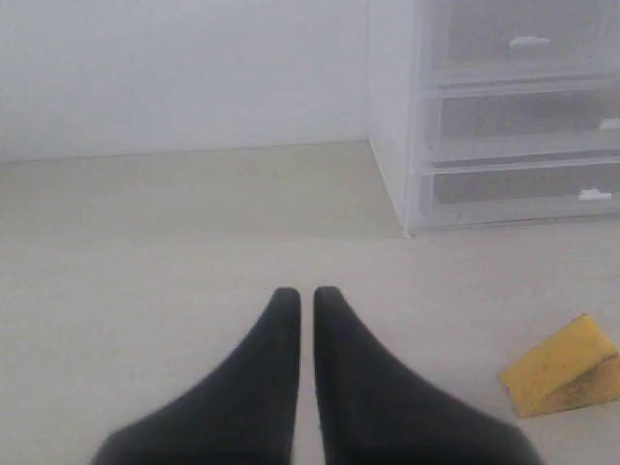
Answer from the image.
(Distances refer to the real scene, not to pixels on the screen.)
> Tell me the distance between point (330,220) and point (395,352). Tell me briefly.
The straight-line distance between point (330,220) and point (395,352) is 19 cm.
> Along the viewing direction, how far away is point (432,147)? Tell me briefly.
Point (432,147) has a depth from the camera of 44 cm.
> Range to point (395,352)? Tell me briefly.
Along the camera's viewing axis, point (395,352) is 35 cm out.
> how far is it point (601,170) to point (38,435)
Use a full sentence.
Measured point to point, point (601,170) and point (38,435) are 50 cm apart.
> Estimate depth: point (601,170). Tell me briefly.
The depth of point (601,170) is 45 cm.
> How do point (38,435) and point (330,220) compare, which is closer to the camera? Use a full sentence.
Weighing point (38,435) against point (330,220) for camera distance, the nearer is point (38,435).
